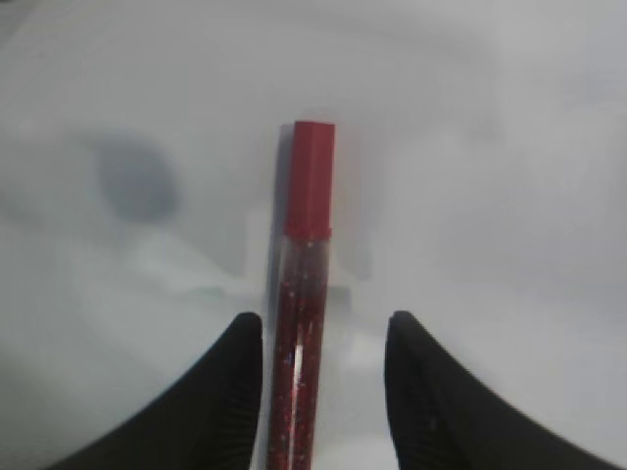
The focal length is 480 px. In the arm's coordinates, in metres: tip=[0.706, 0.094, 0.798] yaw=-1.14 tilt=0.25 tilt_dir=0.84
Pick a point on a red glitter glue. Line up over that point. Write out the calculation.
Red glitter glue: pixel (306, 295)
Spot straight below the gripper: (329, 314)
Error right in the image ≈ -0.007 m
Error up in the image ≈ 0.006 m
Image right, in the arm's axes = (cos(yaw), sin(yaw)) = (cos(-1.14), sin(-1.14)) = (0.418, -0.909)
Image up, in the arm's axes = (-sin(yaw), cos(yaw)) = (0.909, 0.418)
Move = error right × image right + error up × image up = -0.007 × (0.418, -0.909) + 0.006 × (0.909, 0.418) = (0.003, 0.009) m
Target = tip + move = (0.706, 0.094) + (0.003, 0.009) = (0.709, 0.103) m
Distance to move = √(0.003² + 0.009²) = 0.009 m
Already lined up (within 0.02 m)? 0.009 < 0.02, so yes
